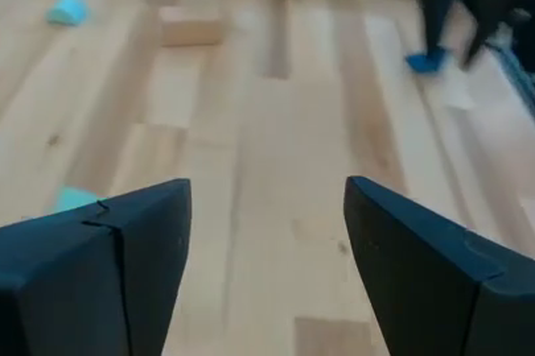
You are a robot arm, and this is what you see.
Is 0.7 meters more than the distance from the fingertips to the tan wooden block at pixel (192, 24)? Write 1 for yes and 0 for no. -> 1
